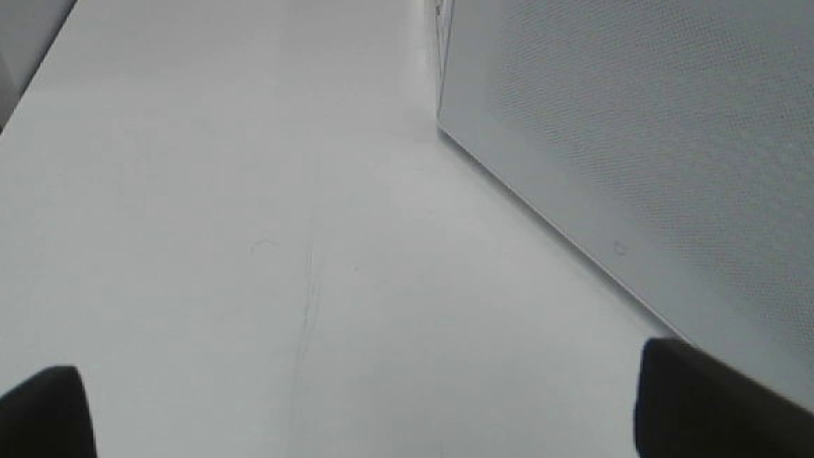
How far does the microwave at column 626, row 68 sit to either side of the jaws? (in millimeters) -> right: 141mm
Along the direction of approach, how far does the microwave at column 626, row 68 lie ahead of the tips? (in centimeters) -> 26.7cm
